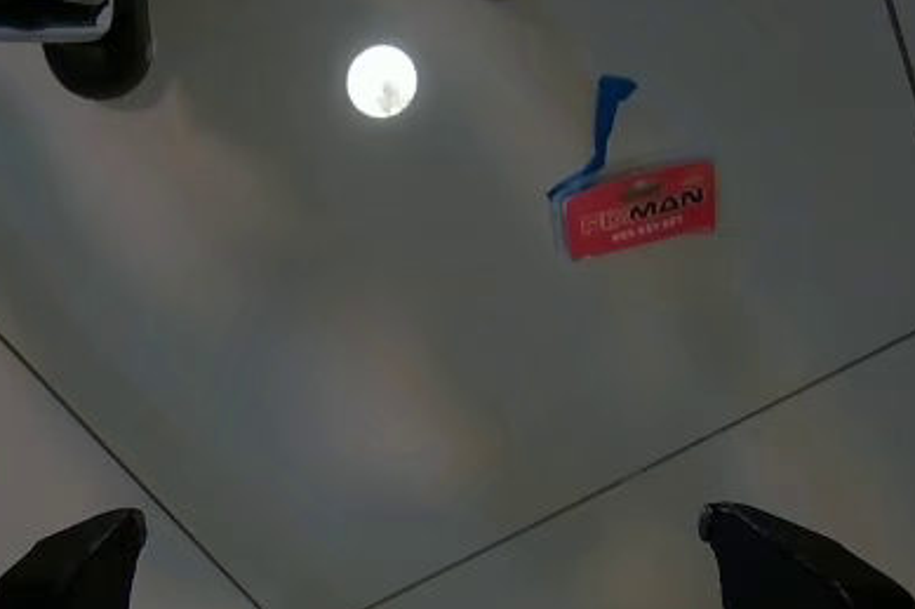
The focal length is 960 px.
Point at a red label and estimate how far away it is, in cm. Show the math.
Pixel: (645, 208)
Opposite edges: (565, 225), (712, 193)
Size in the image = sqrt((712 - 565)**2 + (225 - 193)**2) = 150 px
Actual size ~ 9.3 cm
Distance = focal length * actual size / size in the image = 960 * 9.3 / 150 = 59.5 cm
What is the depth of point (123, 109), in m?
0.540
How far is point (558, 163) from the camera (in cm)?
57.4
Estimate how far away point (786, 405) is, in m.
0.672
